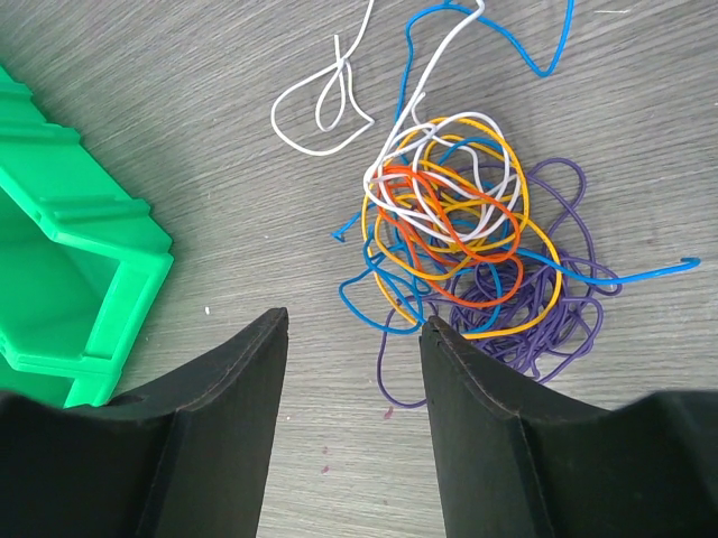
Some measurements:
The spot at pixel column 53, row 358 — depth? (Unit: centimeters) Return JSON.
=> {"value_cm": 30.9}
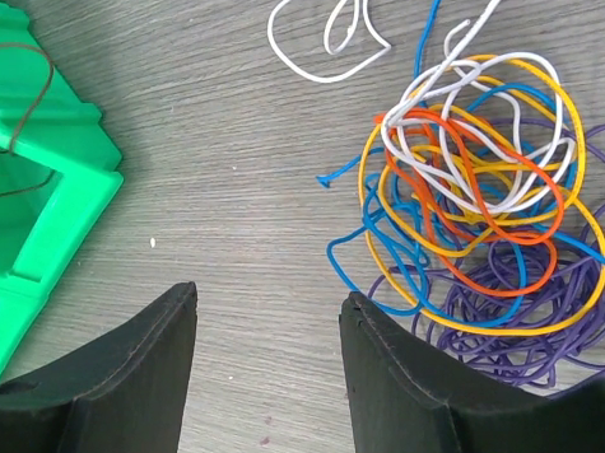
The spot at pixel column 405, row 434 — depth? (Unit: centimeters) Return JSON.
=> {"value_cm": 7.4}
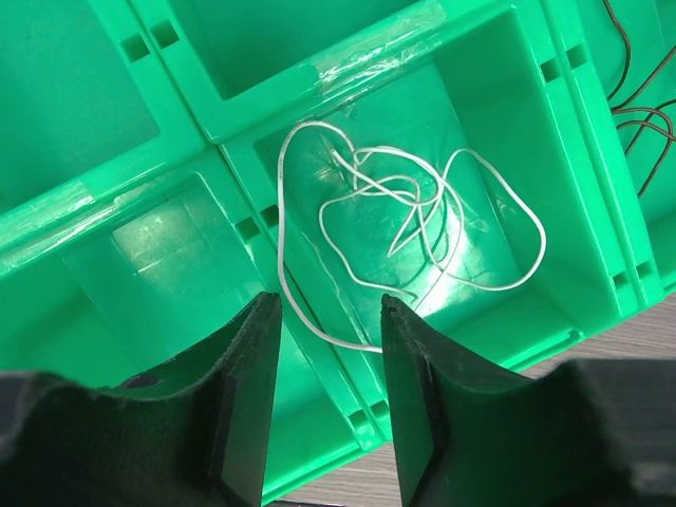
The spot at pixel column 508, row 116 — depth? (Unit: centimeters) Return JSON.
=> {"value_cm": 17.4}
